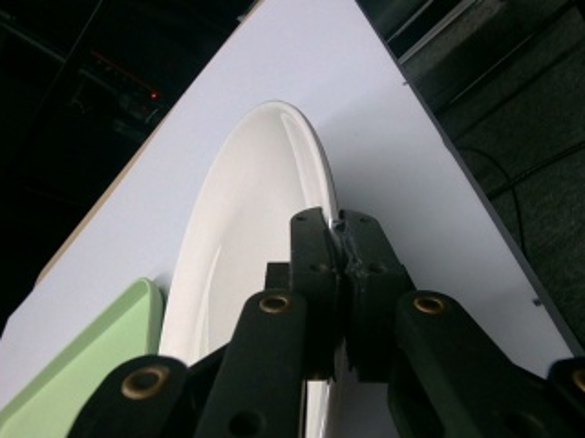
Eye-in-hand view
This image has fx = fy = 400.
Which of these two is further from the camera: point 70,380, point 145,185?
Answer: Point 145,185 is further.
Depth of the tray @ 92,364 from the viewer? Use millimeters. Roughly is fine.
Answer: It's about 336 millimetres away.
